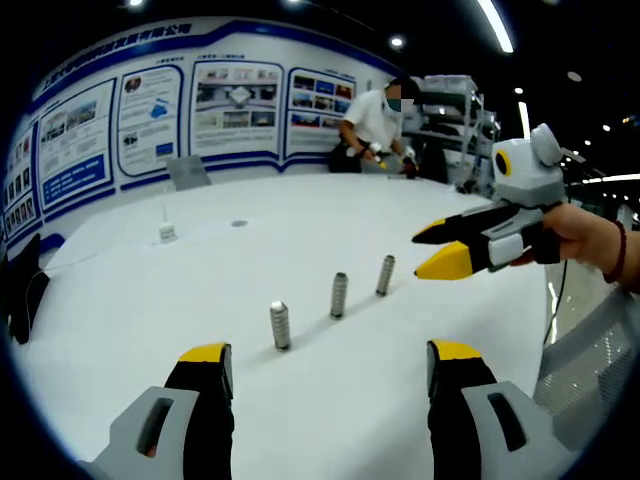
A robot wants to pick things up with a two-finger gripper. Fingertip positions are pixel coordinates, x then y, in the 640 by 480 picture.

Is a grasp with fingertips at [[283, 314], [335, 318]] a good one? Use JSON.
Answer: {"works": false, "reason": "slips"}

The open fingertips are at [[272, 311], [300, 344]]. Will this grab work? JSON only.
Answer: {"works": true}

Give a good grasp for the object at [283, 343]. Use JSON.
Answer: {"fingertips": [[254, 326], [308, 331]]}

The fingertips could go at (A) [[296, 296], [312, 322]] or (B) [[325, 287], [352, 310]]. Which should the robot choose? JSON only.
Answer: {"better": "B", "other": "misses"}

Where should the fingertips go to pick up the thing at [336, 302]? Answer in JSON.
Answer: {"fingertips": [[331, 289], [346, 307]]}

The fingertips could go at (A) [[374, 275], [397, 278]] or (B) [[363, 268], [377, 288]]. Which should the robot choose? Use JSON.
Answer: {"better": "A", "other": "slips"}

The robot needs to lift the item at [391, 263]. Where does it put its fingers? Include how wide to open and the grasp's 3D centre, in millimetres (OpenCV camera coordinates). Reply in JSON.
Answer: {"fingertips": [[379, 267], [392, 286]], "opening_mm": 44, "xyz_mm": [80, 41, 270]}

